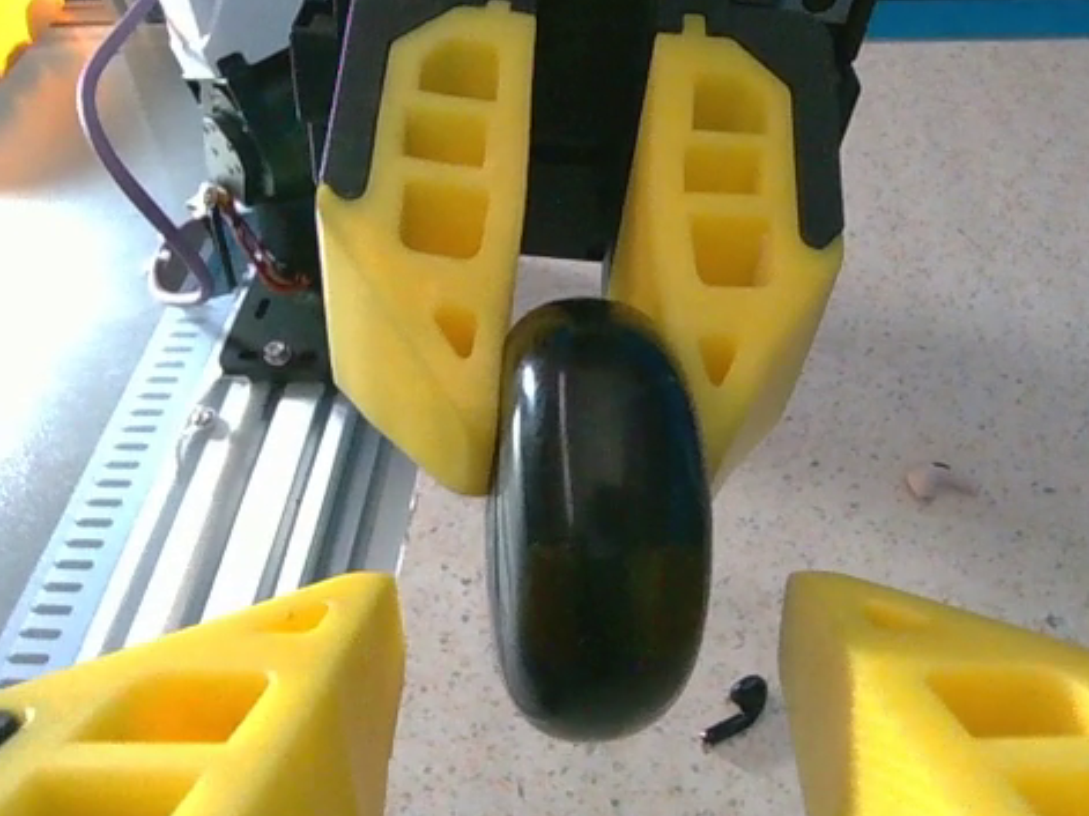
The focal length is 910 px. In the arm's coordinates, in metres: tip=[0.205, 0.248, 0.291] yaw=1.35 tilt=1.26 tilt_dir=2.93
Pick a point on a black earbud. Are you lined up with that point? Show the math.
Black earbud: at (750, 690)
Spot straight below the gripper: (590, 618)
Gap right in the picture ≈ 0.054 m
Gap up in the picture ≈ 0.098 m (as if seen from straight overhead; perspective puts the point's pixel below the landing spot)
Picture right, in the arm's axes = (cos(yaw), sin(yaw)) = (cos(1.35), sin(1.35)) = (0.219, 0.976)
Picture up, in the arm's axes = (-sin(yaw), cos(yaw)) = (-0.976, 0.219)
Move = gap right × picture right + gap up × picture up = 0.054 × (0.219, 0.976) + 0.098 × (-0.976, 0.219) = (-0.084, 0.074) m
Goal = tip + move = (0.205, 0.248) + (-0.084, 0.074) = (0.121, 0.322) m
Length of the move = √((-0.084)² + 0.074²) = 0.112 m
Lined up (within 0.02 m)? 0.112 ≥ 0.02, so no
